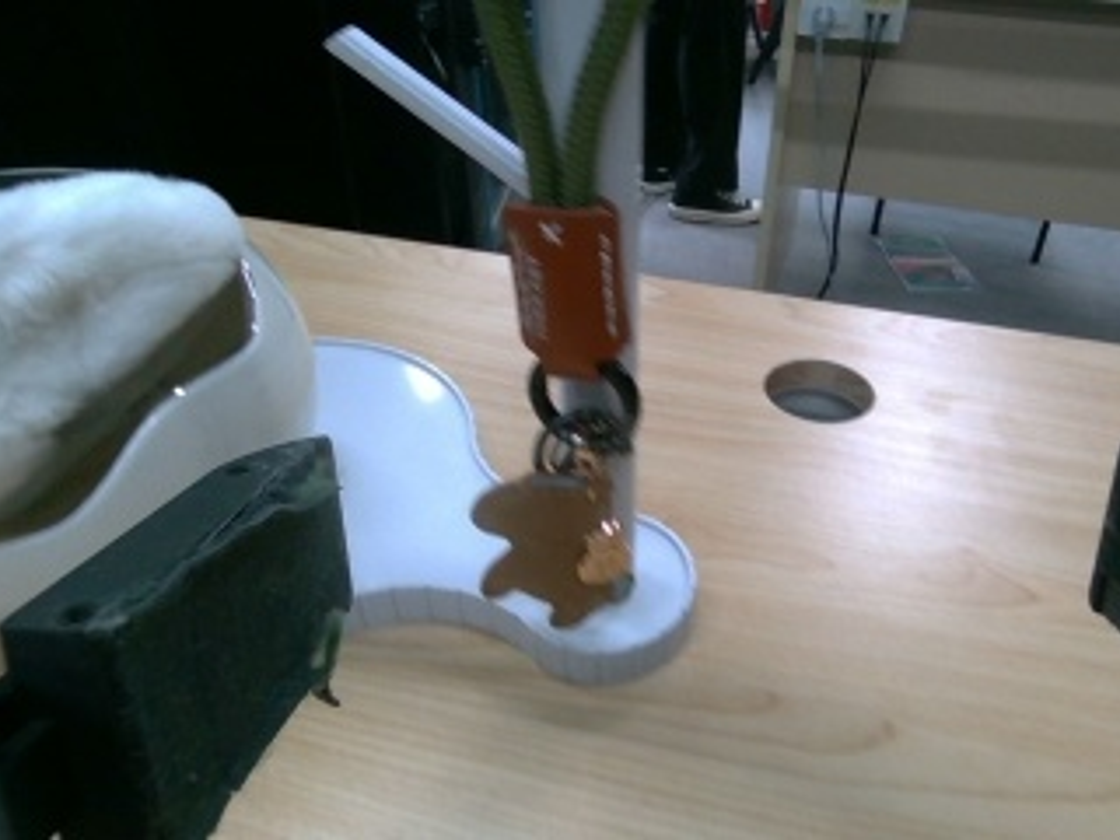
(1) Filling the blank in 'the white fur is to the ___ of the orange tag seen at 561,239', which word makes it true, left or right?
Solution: Left.
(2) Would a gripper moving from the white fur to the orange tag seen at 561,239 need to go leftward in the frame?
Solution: No.
